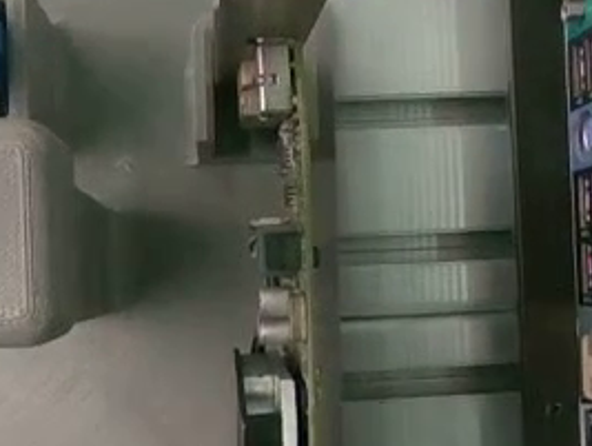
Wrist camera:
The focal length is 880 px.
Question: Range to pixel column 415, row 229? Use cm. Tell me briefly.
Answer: The distance from the camera to pixel column 415, row 229 is 26.0 cm.

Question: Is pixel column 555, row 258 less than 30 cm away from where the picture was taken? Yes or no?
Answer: Yes

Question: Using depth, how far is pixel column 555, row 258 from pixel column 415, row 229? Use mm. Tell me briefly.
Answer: As the crow flies, pixel column 555, row 258 to pixel column 415, row 229 is 40 mm.

